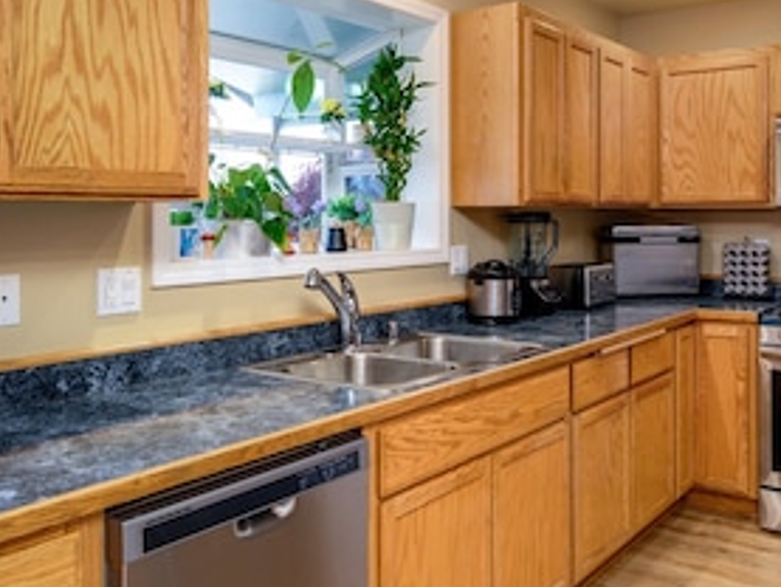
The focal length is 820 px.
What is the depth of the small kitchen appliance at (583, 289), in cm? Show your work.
Endpoints: (551, 281), (616, 281)
Real size ~ 29.2 cm
Size in pixels = 616 - 551 = 65 px
Distance = focal length * real size / size in pixels = 820 * 29.2 / 65 = 368.4 cm
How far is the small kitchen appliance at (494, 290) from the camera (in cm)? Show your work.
Endpoints: (494, 259), (494, 322)
Real size ~ 24.7 cm
Size in pixels = 322 - 259 = 63 px
Distance = focal length * real size / size in pixels = 820 * 24.7 / 63 = 321.5 cm
